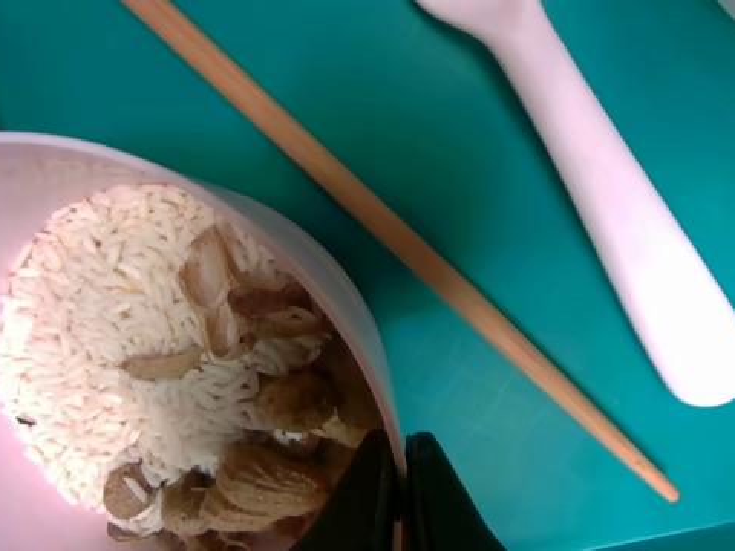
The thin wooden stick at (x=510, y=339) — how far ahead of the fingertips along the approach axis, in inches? Still 1.4 in.
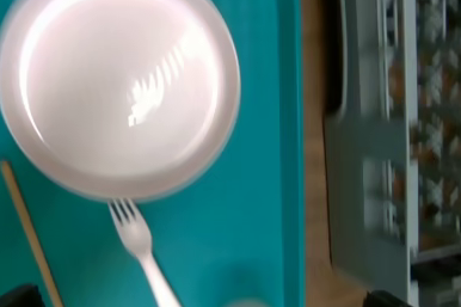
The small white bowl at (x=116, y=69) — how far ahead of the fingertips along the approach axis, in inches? Still 9.7 in.
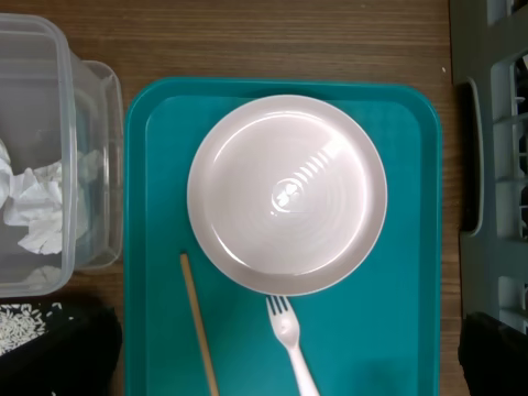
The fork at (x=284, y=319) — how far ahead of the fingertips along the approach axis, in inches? Still 7.5 in.
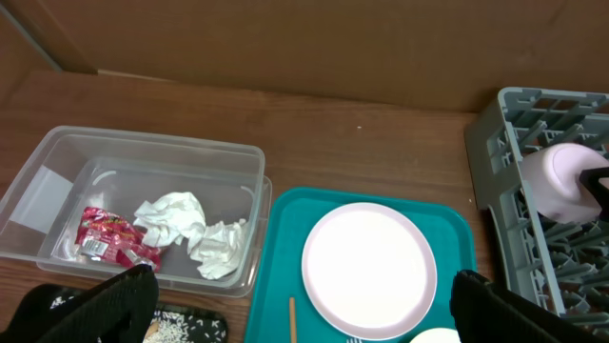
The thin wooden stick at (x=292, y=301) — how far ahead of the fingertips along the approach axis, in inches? Still 9.1 in.
